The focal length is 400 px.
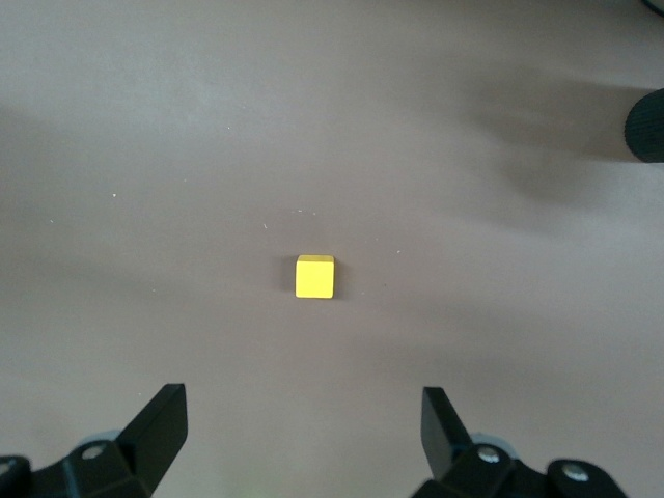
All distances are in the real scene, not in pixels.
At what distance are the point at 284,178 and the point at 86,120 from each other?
0.287m

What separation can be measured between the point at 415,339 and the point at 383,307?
0.229 feet

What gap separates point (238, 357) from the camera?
23.94 inches

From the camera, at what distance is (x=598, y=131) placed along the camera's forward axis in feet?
1.783

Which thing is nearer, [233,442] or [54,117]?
[54,117]

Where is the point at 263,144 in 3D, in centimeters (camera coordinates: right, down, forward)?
(-9.9, -14.6, 55.5)

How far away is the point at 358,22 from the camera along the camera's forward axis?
0.526 m

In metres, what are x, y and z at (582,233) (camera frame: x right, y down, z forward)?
(0.353, -0.024, 0.568)

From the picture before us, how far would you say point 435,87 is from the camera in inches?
21.18

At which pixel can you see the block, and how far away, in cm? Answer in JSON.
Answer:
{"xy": [314, 276], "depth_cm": 53.3}

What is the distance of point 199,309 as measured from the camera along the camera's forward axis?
1.957 ft

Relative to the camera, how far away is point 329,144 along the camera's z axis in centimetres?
55.3

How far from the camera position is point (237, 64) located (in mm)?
537

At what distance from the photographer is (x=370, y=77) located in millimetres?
537

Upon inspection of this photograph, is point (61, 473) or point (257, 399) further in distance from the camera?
point (257, 399)

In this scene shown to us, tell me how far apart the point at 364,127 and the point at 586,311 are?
42.2 centimetres

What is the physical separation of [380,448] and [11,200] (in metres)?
0.663

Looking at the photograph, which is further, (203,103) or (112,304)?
(112,304)
